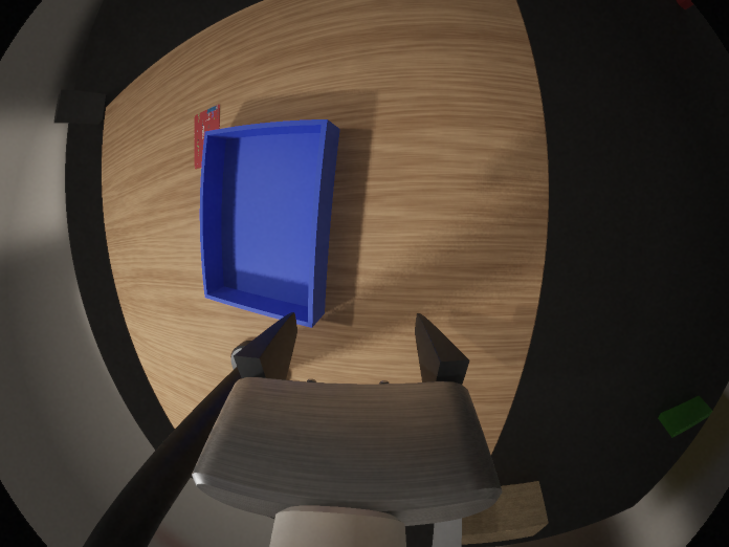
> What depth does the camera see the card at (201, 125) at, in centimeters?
28.4 centimeters
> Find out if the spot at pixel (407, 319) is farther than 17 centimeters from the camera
Yep
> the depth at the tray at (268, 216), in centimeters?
29.6 centimeters
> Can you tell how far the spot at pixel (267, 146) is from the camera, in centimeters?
27.2 centimeters
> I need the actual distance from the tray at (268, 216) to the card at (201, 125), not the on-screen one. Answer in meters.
0.187 meters
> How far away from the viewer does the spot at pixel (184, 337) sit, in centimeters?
40.7 centimeters
